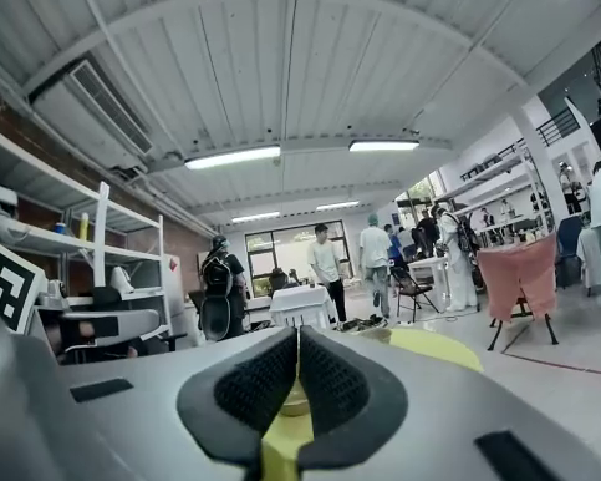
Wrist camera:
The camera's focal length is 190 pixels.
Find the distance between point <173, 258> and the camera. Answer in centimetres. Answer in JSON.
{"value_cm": 247.7}
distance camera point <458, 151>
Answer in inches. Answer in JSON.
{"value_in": 122.5}
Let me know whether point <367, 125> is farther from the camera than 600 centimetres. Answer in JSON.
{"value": false}
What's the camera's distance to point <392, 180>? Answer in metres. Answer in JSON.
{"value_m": 4.842}
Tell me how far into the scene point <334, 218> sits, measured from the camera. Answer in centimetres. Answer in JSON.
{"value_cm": 548.3}
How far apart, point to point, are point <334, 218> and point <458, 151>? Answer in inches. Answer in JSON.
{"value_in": 141.8}
